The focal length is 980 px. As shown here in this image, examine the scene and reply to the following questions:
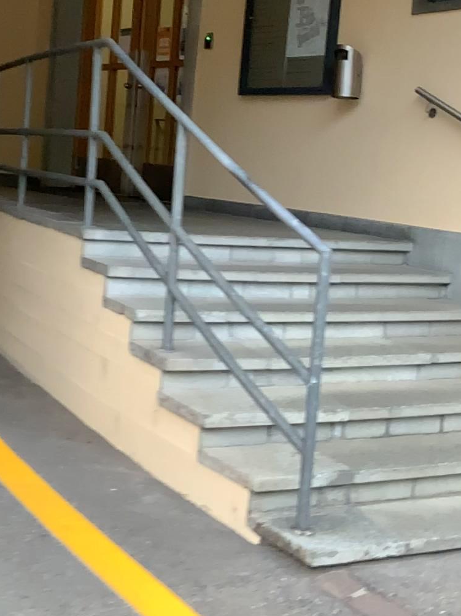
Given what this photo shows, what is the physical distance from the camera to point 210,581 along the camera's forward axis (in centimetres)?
319

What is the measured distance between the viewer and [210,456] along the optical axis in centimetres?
375

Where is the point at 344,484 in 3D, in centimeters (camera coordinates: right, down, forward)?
(43, 66, 378)

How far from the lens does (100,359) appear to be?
4377 mm

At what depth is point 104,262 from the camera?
484 centimetres

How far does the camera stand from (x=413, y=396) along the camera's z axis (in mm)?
4504

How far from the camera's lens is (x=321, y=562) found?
10.9 ft

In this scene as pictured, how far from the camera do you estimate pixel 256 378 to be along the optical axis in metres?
4.08

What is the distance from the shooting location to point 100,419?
14.3 ft

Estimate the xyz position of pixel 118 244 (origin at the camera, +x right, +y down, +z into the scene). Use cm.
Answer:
(-56, -32, 487)

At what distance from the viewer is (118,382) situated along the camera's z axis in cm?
426

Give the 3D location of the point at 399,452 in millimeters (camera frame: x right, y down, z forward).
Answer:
(690, 583, 4068)
